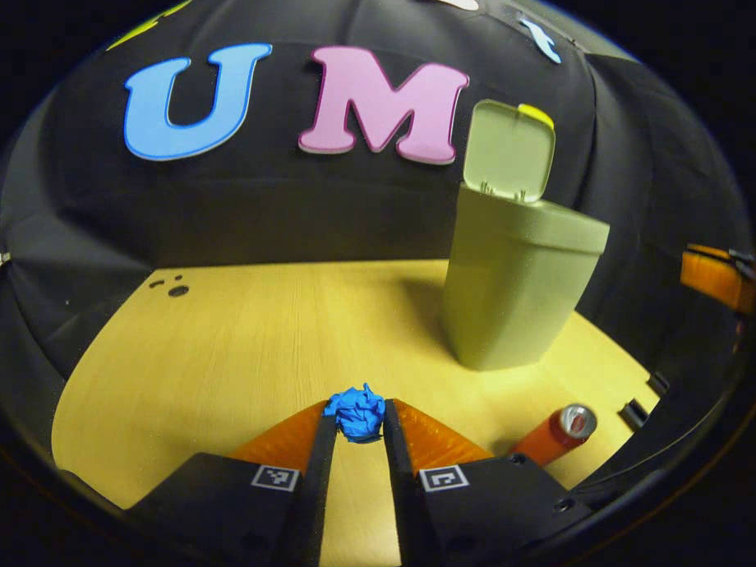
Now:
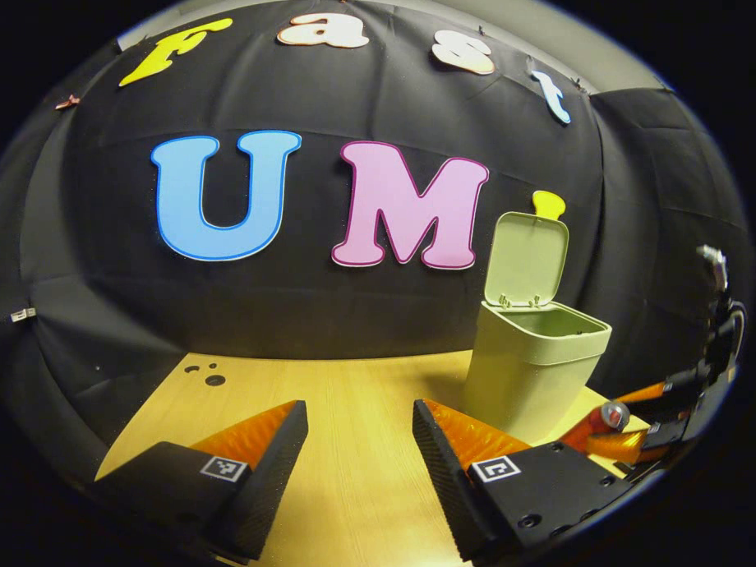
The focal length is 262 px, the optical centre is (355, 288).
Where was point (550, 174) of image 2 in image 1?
[538, 96]
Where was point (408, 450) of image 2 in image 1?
[380, 361]
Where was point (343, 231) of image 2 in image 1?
[311, 119]
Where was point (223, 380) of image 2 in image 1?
[186, 290]
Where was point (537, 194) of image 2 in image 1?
[523, 109]
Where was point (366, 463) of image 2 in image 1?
[332, 368]
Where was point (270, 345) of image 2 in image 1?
[236, 250]
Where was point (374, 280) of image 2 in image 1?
[344, 170]
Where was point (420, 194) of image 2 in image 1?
[394, 89]
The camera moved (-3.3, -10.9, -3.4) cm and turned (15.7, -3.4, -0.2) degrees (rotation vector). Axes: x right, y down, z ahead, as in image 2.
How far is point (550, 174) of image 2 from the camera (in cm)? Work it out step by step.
Match in image 1: (538, 96)
Lens distortion: too large to triangulate
Depth by eye ≈ 55.1 cm
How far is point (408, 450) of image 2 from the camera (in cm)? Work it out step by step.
Match in image 1: (380, 361)
Lens distortion: too large to triangulate
Depth by eye ≈ 38.1 cm
